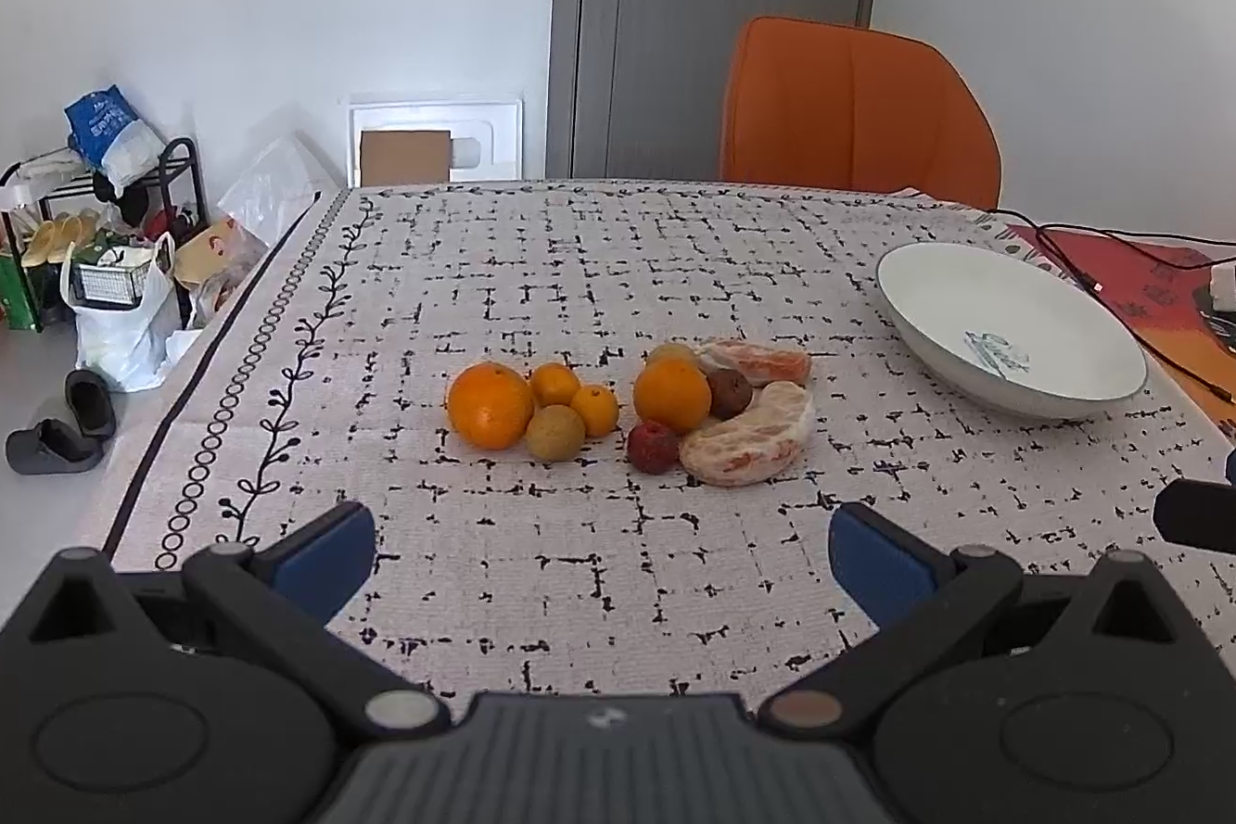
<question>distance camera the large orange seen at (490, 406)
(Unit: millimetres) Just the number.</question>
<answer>307</answer>
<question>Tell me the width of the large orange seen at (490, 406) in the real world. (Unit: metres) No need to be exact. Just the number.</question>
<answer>0.04</answer>
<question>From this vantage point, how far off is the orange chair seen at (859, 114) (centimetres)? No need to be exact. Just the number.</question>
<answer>92</answer>
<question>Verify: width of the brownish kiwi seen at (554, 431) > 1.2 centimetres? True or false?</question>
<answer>True</answer>
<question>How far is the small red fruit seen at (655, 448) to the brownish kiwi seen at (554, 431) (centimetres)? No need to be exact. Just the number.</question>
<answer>5</answer>
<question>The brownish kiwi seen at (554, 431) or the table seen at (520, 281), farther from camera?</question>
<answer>table</answer>
